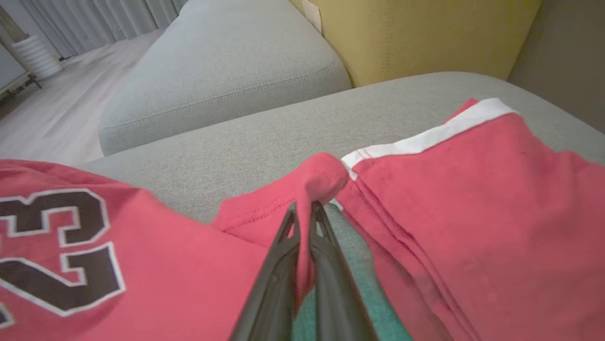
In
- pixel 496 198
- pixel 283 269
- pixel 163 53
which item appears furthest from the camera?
pixel 163 53

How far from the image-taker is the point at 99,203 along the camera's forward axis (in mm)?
169

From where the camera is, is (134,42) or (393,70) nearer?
(393,70)

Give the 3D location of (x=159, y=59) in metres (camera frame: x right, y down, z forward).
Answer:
(-0.367, -0.333, 0.581)

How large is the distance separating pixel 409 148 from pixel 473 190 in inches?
1.98

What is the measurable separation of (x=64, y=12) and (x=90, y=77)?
59.73 inches

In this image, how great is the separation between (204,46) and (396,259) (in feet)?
2.194

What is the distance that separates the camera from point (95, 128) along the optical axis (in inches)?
49.04

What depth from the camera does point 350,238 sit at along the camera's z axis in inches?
6.16

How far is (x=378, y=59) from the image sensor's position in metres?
0.419

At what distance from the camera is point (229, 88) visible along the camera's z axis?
45.3cm

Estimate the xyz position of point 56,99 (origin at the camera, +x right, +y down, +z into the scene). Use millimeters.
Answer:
(-1962, -721, 1746)

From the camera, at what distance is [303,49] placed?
50.6 centimetres

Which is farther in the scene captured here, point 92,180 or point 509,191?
point 92,180

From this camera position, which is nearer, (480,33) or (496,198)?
(496,198)

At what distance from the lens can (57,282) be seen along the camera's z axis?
0.415 feet

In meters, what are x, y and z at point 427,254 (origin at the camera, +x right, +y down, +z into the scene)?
(0.056, 0.029, 0.104)

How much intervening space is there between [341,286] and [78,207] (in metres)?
0.195

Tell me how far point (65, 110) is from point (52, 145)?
51.8 centimetres

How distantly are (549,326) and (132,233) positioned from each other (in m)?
0.230

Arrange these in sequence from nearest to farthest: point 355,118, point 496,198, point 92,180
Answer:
point 496,198
point 92,180
point 355,118

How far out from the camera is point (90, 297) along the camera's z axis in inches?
5.05

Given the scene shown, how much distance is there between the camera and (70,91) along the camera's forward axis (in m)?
1.807
